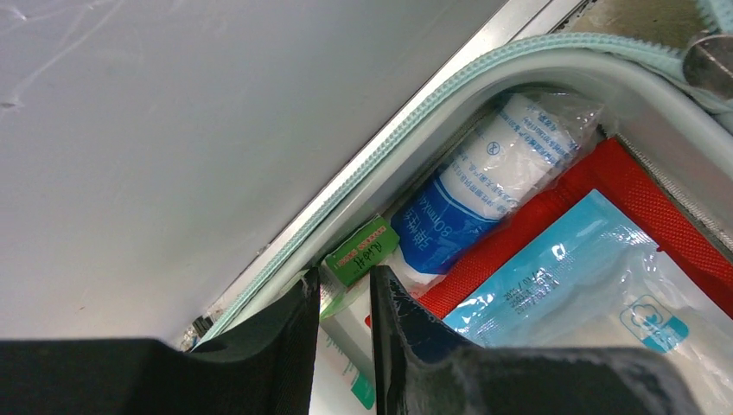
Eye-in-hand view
The TCP must translate sideways to align with the small green box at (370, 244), by 7 mm to the right.
